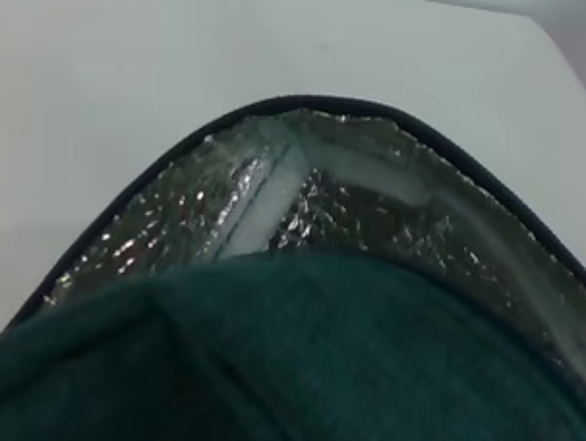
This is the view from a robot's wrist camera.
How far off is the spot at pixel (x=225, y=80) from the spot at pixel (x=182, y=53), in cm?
2.6 centimetres.
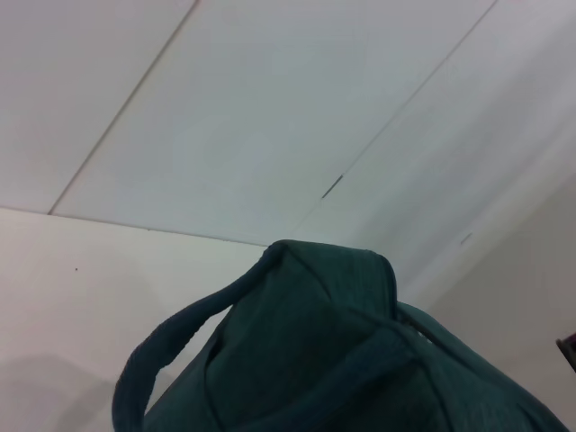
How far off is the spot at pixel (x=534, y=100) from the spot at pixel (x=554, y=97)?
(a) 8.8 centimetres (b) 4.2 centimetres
(a) 8.8 centimetres
